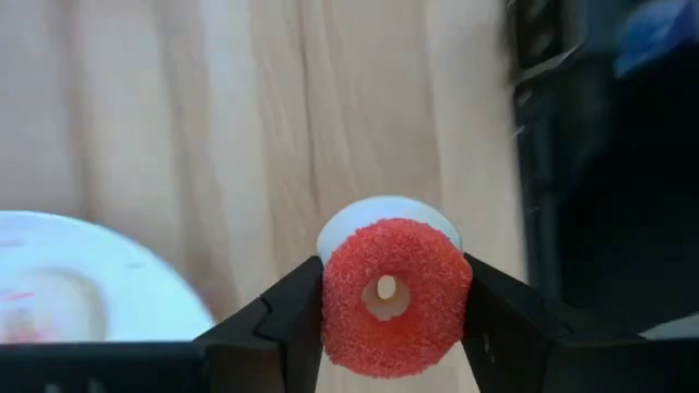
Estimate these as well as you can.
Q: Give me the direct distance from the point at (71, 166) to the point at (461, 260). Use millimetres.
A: Roughly 207 mm.
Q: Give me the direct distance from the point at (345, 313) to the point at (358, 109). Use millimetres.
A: Roughly 142 mm.
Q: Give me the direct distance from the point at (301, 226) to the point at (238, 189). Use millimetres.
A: Roughly 41 mm.
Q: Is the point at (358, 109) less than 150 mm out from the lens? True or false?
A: False.
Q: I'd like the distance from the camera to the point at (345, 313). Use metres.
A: Roughly 0.09 m.
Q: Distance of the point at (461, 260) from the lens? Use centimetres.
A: Roughly 9 cm.
